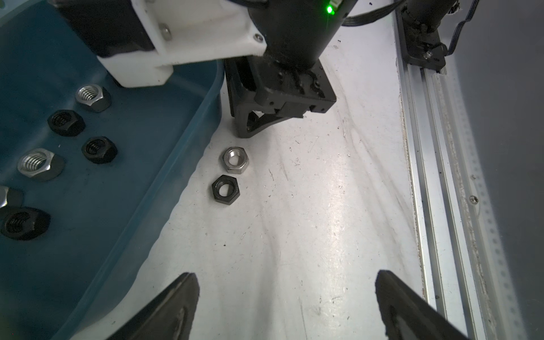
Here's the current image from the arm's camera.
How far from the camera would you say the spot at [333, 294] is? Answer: Approx. 17.5 centimeters
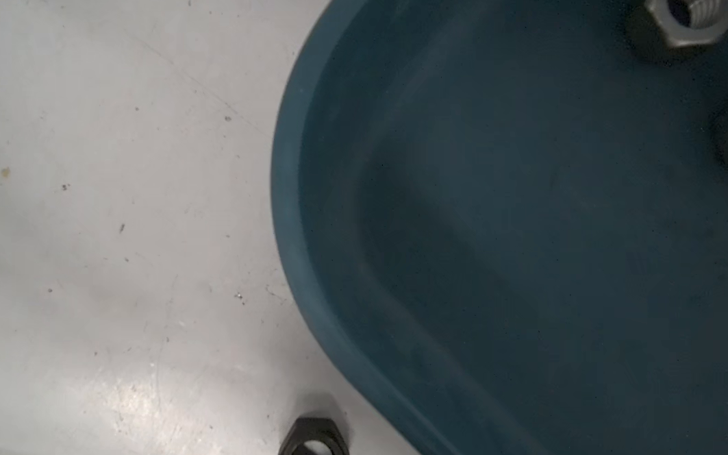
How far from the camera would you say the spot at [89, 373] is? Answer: Approx. 14.4 centimeters
